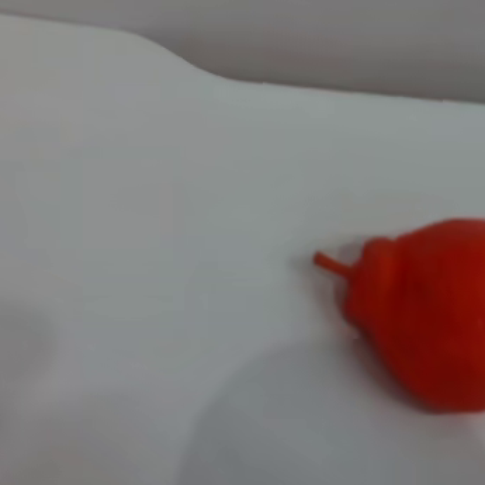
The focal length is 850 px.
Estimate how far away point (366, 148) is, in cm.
43.8
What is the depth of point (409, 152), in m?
0.45
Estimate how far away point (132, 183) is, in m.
0.37
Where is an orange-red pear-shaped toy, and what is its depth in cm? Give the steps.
Location: (451, 297)
Edge pixels: (422, 228), (469, 410)
Size in the image = √((469 − 422)² + (410 − 228)²) = 188 px
Real size ≈ 7.9 cm
Depth = focal length × real size ÷ size in the image = 850 × 7.9 ÷ 188 = 35.7 cm
